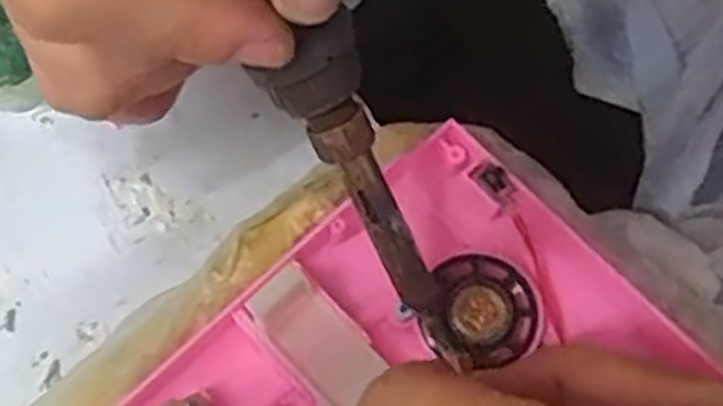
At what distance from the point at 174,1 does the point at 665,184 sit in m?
0.166

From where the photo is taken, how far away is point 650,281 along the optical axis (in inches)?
9.44

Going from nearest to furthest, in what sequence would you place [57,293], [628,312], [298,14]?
[298,14] < [628,312] < [57,293]

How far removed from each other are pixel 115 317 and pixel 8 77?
77mm

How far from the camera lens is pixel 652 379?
0.185m

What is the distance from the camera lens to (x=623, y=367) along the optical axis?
192 millimetres

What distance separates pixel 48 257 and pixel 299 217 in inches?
3.26

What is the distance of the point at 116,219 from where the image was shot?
10.66 inches

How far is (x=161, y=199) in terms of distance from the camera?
0.897ft

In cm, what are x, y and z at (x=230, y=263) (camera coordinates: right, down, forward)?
(-3.2, 1.5, 22.5)

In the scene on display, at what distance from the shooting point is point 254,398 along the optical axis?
226 millimetres

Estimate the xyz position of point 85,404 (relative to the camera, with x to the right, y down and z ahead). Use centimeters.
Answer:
(-6.3, 4.6, 21.3)

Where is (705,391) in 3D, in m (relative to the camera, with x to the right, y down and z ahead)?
(0.061, 0.033, 0.176)

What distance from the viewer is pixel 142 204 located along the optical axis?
27.3 cm

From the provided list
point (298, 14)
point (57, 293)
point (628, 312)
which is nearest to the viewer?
point (298, 14)

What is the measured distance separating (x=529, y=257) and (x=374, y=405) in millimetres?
76

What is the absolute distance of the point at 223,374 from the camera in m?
0.228

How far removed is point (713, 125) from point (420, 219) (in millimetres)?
76

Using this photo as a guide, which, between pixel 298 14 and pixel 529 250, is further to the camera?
pixel 529 250

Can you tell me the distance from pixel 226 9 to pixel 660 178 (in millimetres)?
159

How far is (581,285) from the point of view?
0.235 m
